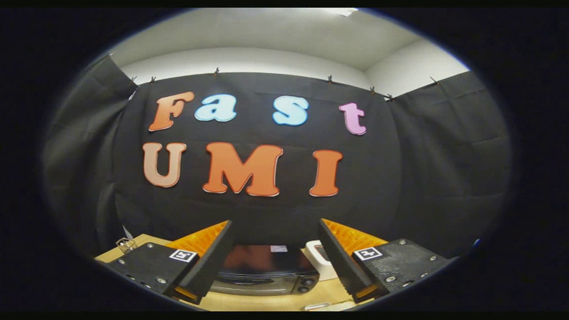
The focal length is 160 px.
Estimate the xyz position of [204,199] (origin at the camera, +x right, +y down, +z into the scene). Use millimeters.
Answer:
(-364, 203, 659)

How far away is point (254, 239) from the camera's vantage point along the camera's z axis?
0.66 metres

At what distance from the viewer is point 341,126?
0.82 meters

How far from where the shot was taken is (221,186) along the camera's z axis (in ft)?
2.22

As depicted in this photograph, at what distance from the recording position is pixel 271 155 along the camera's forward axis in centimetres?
73.1

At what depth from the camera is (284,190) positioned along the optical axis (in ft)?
2.36

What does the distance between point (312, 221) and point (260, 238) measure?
262mm

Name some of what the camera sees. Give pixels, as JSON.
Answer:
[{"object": "wooden counter", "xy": [262, 302]}, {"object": "oven", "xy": [266, 271]}]

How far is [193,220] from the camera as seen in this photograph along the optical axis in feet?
2.08

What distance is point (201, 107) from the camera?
2.334 ft

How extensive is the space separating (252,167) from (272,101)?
1.290ft

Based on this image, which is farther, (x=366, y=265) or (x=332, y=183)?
(x=332, y=183)

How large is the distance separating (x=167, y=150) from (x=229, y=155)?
0.34m

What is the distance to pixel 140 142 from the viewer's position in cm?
63.9

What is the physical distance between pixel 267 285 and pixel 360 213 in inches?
25.96

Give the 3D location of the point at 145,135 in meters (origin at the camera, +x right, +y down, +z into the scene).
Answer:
(-0.771, -0.171, 0.648)

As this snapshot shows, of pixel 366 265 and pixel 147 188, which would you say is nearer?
pixel 366 265
